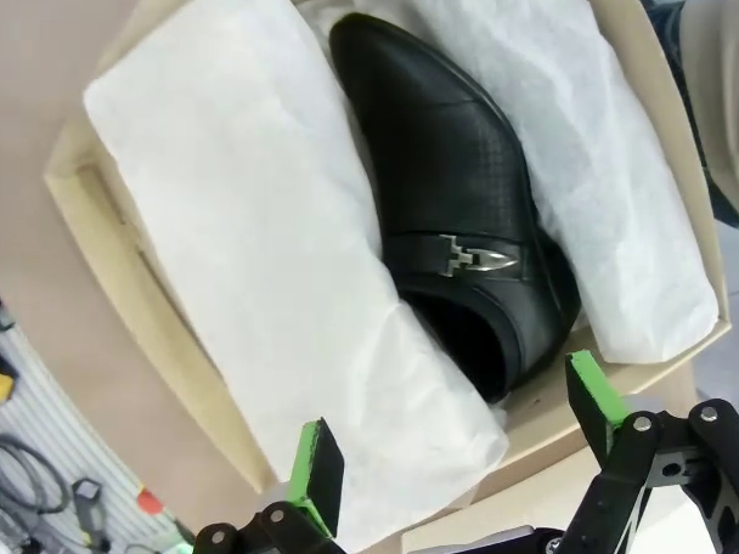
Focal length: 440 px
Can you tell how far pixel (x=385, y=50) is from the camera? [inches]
8.9 inches
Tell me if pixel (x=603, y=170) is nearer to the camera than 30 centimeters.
yes
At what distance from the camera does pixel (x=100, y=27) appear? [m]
0.278 meters
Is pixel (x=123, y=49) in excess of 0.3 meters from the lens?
no
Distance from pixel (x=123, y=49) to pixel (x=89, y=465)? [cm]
66.5 centimeters
